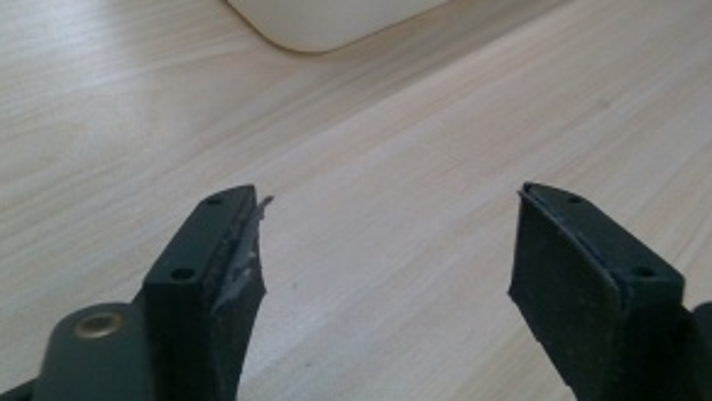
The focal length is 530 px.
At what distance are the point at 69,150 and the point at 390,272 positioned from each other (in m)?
0.11

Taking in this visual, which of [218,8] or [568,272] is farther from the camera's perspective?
[218,8]

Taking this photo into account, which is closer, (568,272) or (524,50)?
(568,272)

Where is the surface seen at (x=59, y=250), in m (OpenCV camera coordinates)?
(-0.087, 0.015, 0.153)

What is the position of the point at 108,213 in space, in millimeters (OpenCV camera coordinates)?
(-77, 4, 163)

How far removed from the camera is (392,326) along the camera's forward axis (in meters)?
0.16

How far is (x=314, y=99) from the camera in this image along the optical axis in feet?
0.69

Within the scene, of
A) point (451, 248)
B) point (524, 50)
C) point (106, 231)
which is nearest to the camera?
point (106, 231)

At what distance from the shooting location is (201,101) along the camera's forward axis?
19.7cm

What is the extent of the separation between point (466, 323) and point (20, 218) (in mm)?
140

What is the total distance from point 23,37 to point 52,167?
0.219 ft

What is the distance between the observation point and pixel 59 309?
144mm

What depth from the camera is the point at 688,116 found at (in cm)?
25.9

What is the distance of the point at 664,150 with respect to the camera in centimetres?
24.0

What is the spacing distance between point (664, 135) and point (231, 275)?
0.762ft

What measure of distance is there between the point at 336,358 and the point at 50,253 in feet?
0.29

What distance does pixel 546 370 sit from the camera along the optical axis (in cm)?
16.6

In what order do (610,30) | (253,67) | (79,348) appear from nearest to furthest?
(79,348) → (253,67) → (610,30)

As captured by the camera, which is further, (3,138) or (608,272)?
(3,138)

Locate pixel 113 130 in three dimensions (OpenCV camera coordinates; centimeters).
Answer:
(-8.4, -2.4, 18.1)

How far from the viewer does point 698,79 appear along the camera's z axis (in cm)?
28.0

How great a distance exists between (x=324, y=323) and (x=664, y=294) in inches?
4.08

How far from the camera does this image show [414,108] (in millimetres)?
220
